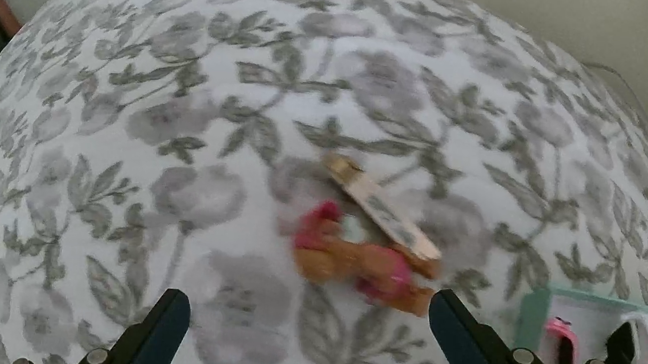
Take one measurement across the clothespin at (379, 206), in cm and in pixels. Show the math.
Physical size ≈ 8.4 cm
Endpoints: (330, 155), (433, 262)
Size in the image = √((433 - 330)² + (262 - 155)²) = 149 px
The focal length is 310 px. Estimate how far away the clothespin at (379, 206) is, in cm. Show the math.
Distance = focal length × physical size / size in the image = 310 × 8.4 / 149 = 17.5 cm
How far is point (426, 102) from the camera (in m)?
0.211
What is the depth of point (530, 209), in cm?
17.8
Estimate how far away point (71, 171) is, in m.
0.202
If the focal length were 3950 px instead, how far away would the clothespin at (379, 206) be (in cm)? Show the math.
Distance = focal length × physical size / size in the image = 3950 × 8.4 / 149 = 222.7 cm
